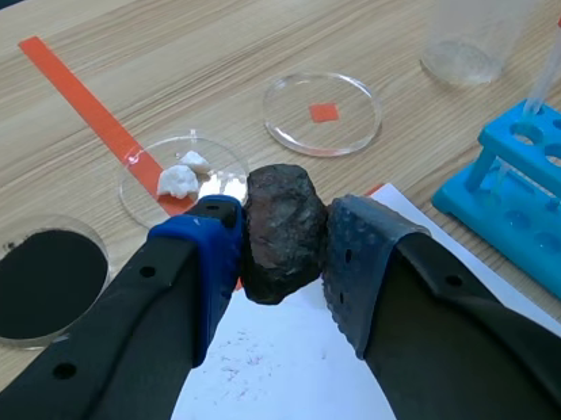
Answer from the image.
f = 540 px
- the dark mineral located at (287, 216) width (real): 2 cm
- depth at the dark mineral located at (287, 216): 14 cm
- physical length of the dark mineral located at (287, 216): 4 cm
